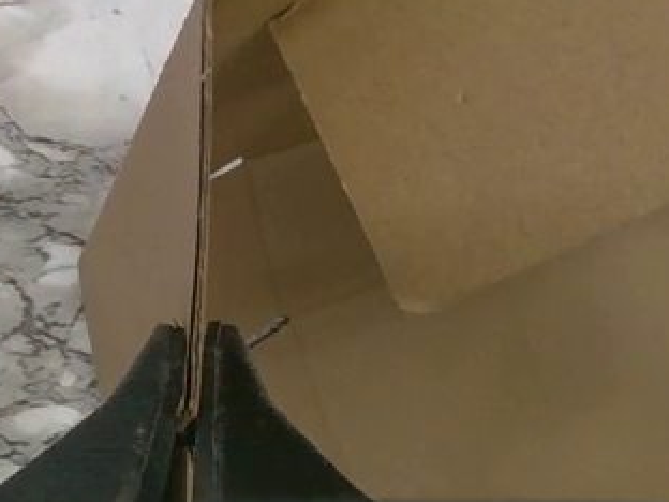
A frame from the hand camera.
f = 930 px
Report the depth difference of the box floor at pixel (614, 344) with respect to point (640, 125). 7.9 inches.
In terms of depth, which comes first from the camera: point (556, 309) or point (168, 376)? Point (168, 376).
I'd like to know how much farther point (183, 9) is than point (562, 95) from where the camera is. 6.7 inches.
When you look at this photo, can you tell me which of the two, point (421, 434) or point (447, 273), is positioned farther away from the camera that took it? Point (421, 434).
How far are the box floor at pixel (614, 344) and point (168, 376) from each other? 10.8 inches.
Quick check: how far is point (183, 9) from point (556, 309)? 6.9 inches.
